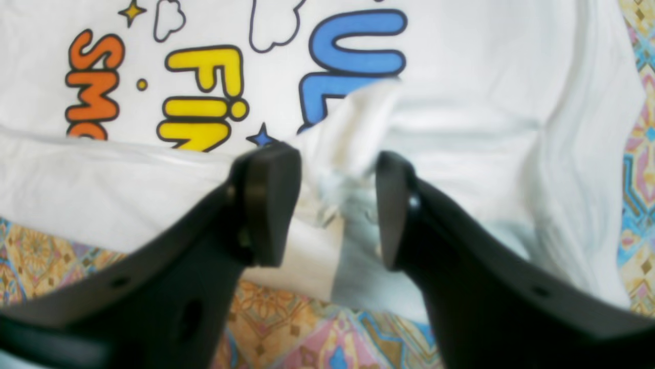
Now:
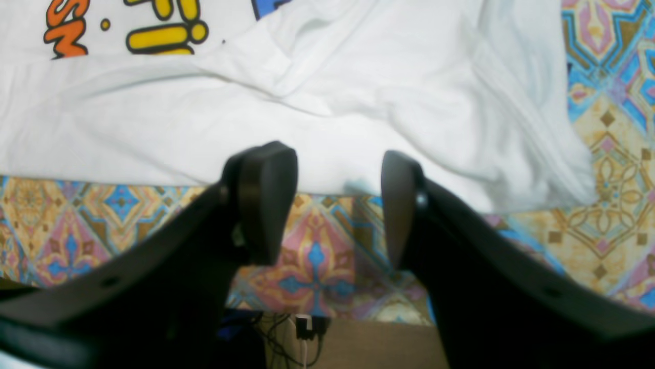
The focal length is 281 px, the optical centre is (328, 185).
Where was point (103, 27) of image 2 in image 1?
[139, 87]
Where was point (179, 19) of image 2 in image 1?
[220, 94]
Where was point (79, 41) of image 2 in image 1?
[109, 94]
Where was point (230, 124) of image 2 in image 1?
hidden
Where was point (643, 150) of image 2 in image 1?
out of view
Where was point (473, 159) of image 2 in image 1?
hidden
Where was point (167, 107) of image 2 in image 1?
[197, 182]
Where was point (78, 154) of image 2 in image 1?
[94, 213]
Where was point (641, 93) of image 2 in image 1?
out of view
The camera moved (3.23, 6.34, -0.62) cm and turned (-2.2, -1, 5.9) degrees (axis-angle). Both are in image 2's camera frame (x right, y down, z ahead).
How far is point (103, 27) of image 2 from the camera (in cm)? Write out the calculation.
Same point in image 1: (139, 87)
Lens distortion: small
With the camera's turn undone = (139, 87) rotated by (2.2, 1, -5.9) degrees = (134, 96)
Parallax in y = 96 − 27 = 69 px
Pixels from centre = 96 − 185 = -89 px
Depth = (focal length × move down − pixels from centre × move ahead) / parallax = (281 × 6.34 − (-89) × (-0.62)) / 69 = (1781.54 − 55.18) / 69 = 1726.36 / 69 = 25.0 cm
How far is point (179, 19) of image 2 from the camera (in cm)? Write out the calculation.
Same point in image 1: (220, 94)
Lens distortion: small
With the camera's turn undone = (220, 94) rotated by (2.2, 1, -5.9) degrees = (215, 94)
Parallax in y = 94 − 19 = 75 px
Pixels from centre = 94 − 185 = -91 px
Depth = (focal length × move down − pixels from centre × move ahead) / parallax = (281 × 6.34 − (-91) × (-0.62)) / 75 = (1781.54 − 56.42) / 75 = 1725.12 / 75 = 23.0 cm
